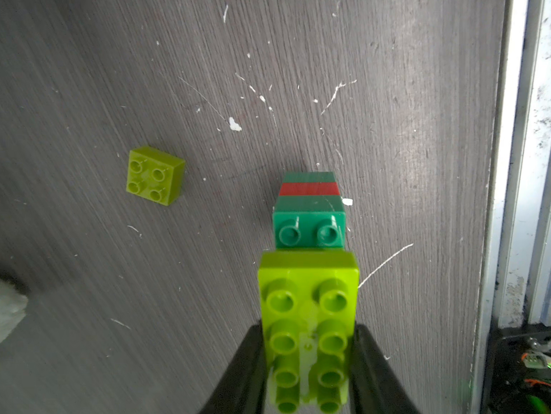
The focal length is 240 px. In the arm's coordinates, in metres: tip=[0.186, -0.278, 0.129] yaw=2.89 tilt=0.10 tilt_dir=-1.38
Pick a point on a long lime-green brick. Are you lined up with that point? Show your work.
Long lime-green brick: at (309, 295)
Going straight down, the gripper lands at: (303, 340)
Error right in the picture: about 0.003 m
Error up in the picture: about 0.030 m
Picture right, in the arm's axes = (cos(yaw), sin(yaw)) = (cos(2.89), sin(2.89)) = (-0.969, 0.249)
Picture up, in the arm's axes = (-sin(yaw), cos(yaw)) = (-0.249, -0.969)
Move = error right * picture right + error up * picture up = 0.003 * (-0.969, 0.249) + 0.030 * (-0.249, -0.969) = (-0.010, -0.028) m
New position = tip + move = (0.186, -0.278) + (-0.010, -0.028) = (0.176, -0.306) m
Distance to move = sqrt((-0.010)^2 + (-0.028)^2) = 0.030 m
Lined up (within 0.02 m)? 0.030 >= 0.02, so no
